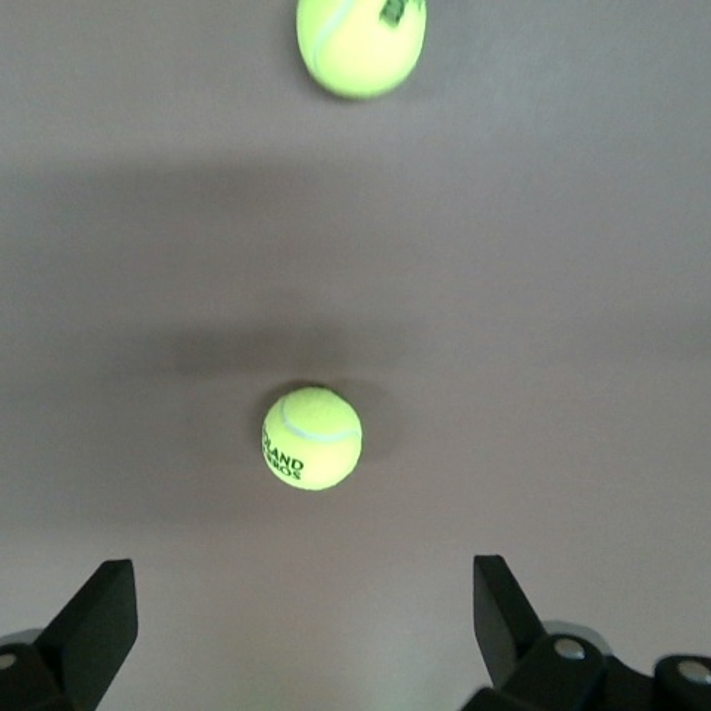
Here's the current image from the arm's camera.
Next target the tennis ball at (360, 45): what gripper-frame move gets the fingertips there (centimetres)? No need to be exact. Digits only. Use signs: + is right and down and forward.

2, -20, 14

